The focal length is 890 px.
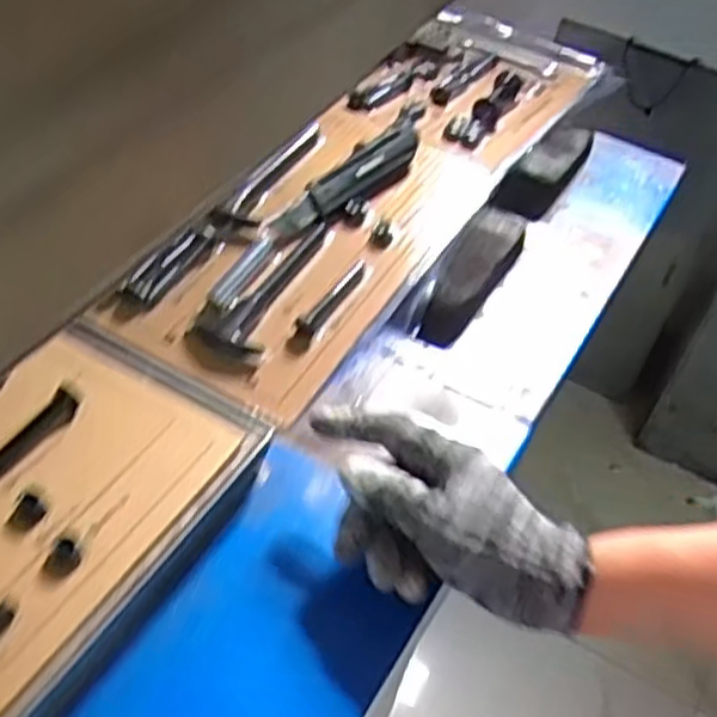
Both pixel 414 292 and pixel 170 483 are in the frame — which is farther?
pixel 414 292

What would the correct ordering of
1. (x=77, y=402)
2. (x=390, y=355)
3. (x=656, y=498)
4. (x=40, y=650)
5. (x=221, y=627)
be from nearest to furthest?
1. (x=40, y=650)
2. (x=221, y=627)
3. (x=77, y=402)
4. (x=390, y=355)
5. (x=656, y=498)

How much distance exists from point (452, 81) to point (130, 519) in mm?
612

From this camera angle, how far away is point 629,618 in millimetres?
443

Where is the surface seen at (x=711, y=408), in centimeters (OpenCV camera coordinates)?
(74.6, 10.6, 190.9)

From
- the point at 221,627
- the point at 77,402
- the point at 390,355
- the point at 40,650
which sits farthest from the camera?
the point at 390,355

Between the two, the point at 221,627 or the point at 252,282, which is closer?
the point at 221,627

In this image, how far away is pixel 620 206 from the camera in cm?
84.2

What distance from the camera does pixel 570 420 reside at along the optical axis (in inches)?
79.57

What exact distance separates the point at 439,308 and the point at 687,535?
269 millimetres

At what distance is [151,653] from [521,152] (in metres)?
0.546

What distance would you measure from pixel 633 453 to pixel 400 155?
1.424m

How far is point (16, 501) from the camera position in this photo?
462 millimetres

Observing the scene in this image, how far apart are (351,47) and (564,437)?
1843 millimetres

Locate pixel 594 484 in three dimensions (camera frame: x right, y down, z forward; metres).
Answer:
(0.507, 0.273, 1.925)

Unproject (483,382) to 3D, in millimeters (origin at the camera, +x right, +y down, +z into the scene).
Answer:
(89, 18, 637)

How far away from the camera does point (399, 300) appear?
2.145 ft

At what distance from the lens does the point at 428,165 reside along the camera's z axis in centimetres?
78.0

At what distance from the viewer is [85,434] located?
50.4 cm

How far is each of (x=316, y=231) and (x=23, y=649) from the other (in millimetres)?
380

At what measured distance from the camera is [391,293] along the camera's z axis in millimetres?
670

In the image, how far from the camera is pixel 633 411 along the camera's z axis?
2.085 m

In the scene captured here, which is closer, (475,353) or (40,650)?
(40,650)
